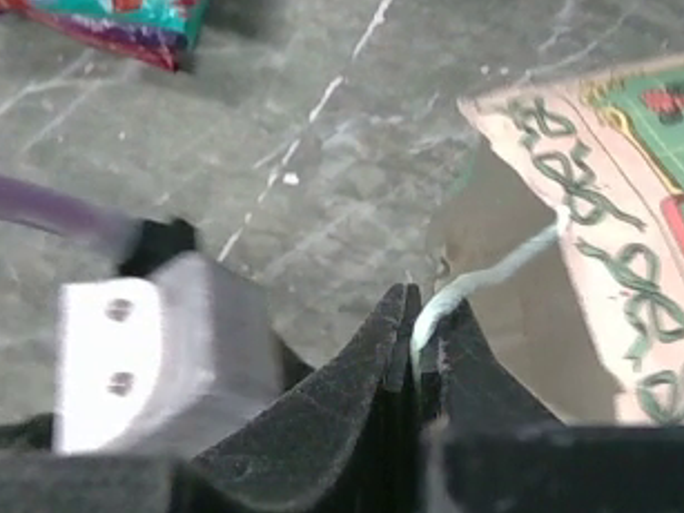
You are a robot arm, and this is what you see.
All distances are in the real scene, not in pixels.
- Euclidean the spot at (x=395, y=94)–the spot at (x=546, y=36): 89 mm.
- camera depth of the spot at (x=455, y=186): 463 mm.
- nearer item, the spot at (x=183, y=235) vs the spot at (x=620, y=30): The spot at (x=183, y=235).
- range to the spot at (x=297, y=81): 495 mm.
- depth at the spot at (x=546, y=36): 462 mm.
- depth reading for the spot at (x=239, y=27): 509 mm.
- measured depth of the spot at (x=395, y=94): 479 mm.
